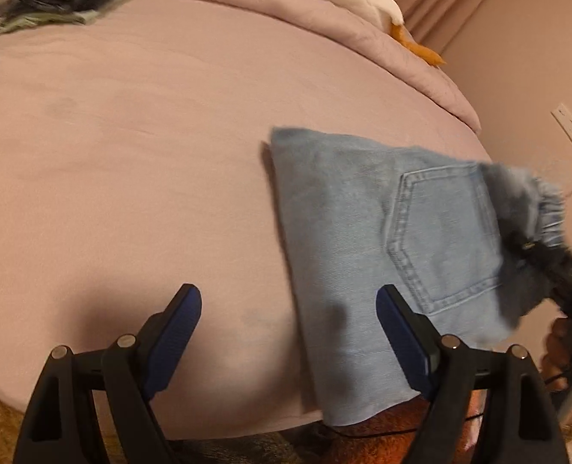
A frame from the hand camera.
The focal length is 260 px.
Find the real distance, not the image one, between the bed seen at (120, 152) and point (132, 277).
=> 9.9 centimeters
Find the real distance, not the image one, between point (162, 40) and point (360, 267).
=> 36.2 centimeters
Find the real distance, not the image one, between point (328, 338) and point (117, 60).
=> 34.0 centimeters
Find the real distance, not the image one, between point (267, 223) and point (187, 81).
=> 18.3 centimeters
